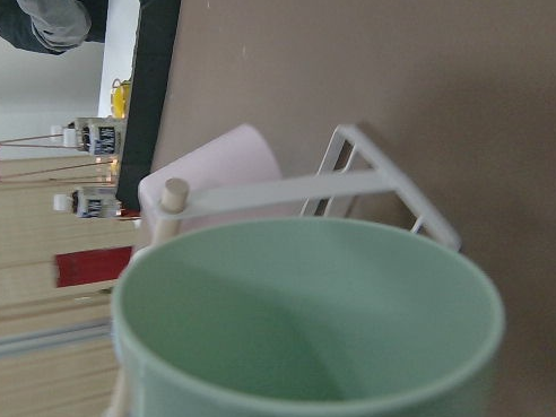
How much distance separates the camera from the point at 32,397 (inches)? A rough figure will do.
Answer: 54in
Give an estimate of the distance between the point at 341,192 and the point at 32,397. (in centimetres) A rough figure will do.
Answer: 135cm
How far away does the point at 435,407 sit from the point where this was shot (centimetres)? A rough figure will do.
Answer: 14cm
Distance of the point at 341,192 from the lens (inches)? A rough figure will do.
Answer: 14in
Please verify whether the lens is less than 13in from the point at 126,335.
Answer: yes
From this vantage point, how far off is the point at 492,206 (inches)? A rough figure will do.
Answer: 12in
